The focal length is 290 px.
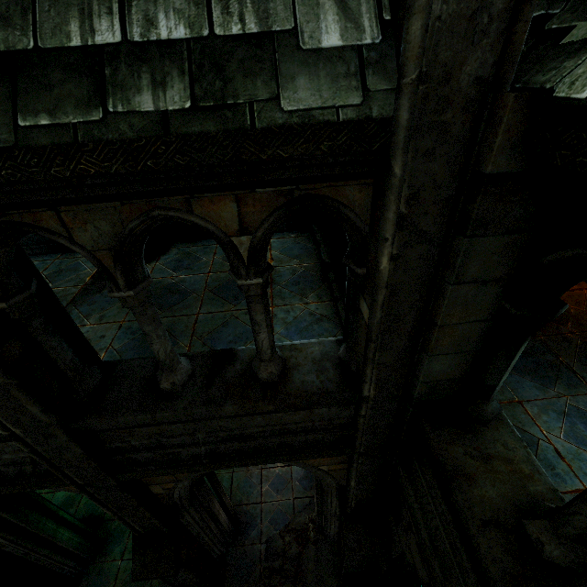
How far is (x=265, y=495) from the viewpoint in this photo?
298 inches

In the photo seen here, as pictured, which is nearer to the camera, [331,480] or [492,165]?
[492,165]

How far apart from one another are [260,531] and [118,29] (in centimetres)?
890

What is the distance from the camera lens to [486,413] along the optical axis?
2.46m

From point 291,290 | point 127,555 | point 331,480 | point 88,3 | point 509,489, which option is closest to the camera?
point 88,3

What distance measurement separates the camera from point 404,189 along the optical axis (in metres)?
1.57

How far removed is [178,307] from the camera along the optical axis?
18.3ft

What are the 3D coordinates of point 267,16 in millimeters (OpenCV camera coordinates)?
(-124, -1316, 1396)

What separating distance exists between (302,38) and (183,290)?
5307mm

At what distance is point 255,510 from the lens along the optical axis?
7332mm

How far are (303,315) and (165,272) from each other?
3491mm

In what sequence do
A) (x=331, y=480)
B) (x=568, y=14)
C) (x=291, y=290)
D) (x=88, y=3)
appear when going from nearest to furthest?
(x=568, y=14)
(x=88, y=3)
(x=331, y=480)
(x=291, y=290)

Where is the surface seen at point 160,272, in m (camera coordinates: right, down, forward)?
(-3.02, -0.47, 6.64)

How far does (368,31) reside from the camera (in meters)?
1.39

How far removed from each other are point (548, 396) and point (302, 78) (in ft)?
14.7

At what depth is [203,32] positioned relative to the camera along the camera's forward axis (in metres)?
1.39

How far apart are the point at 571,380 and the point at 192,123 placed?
202 inches

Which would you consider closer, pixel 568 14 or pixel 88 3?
pixel 568 14

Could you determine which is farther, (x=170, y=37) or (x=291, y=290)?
(x=291, y=290)

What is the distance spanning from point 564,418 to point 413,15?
4.31 meters

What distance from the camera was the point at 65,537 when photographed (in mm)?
5977

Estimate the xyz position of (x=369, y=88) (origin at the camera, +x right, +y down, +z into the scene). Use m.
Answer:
(0.36, -0.96, 1.38)

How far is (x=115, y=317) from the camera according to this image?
5473 mm
